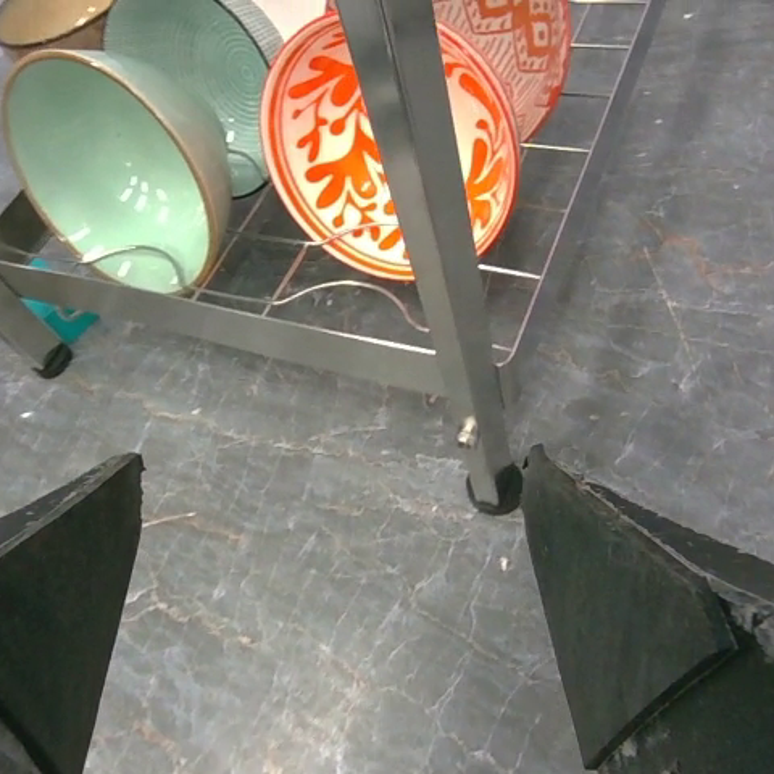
the teal bowl @ x=116, y=144 left/right of gripper ... Left.
fingertip distance (the patterned bowl @ x=207, y=41) ... 267 mm.
the orange bowl @ x=315, y=121 sideways correction ... Left by 8 mm.
the orange bowl @ x=315, y=121 depth value ... 299 mm.
the teal bowl @ x=116, y=144 forward offset from the fingertips along the tool axis ... 215 mm.
